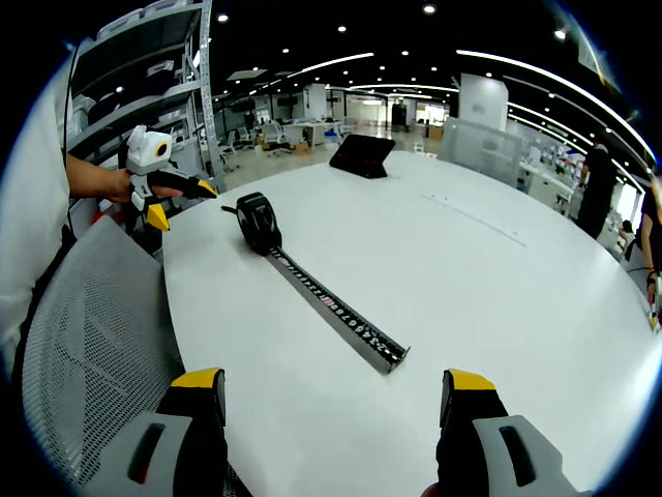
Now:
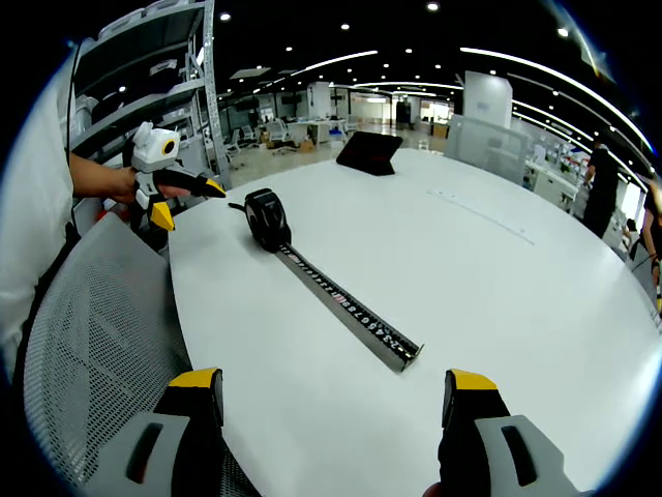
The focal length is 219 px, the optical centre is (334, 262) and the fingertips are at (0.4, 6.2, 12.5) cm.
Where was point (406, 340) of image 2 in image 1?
[392, 343]
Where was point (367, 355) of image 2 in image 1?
[355, 357]
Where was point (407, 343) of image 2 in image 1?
[393, 345]
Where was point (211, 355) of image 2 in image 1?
[203, 356]
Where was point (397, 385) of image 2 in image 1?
[385, 387]
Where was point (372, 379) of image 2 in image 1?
[361, 381]
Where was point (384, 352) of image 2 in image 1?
[371, 354]
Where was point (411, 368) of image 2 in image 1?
[397, 370]
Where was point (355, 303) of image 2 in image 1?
[342, 306]
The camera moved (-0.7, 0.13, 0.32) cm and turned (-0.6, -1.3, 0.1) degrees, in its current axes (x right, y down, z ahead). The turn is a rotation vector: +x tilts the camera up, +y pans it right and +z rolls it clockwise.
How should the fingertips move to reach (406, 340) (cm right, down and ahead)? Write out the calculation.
Same point in image 1: (392, 343)
Lens distortion: small
With the camera's turn undone = (392, 343) rotated by (0.6, 1.3, -0.1) degrees = (397, 341)
Disparity in x = 397 - 406 = -9 px, too small to triangulate
Estimated depth ≈ 18.5 cm
Right of the camera ≈ 6.6 cm
Down from the camera ≈ 7.2 cm
Offset = (right, down, depth) - fingertips = (6.6, 7.2, 18.5) - (0.4, 6.2, 12.5) = (6.2, 1.0, 6.0) cm
Between the fingers? no
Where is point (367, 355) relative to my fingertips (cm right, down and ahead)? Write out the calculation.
Same point in image 1: (355, 357)
Lens distortion: small
With the camera's turn undone = (355, 357) rotated by (0.6, 1.3, -0.1) degrees = (360, 354)
Disparity in x = 360 - 367 = -7 px, too small to triangulate
Estimated depth ≈ 18.8 cm
Right of the camera ≈ 3.1 cm
Down from the camera ≈ 8.6 cm
Offset = (right, down, depth) - fingertips = (3.1, 8.6, 18.8) - (0.4, 6.2, 12.5) = (2.7, 2.4, 6.3) cm
Between the fingers? no
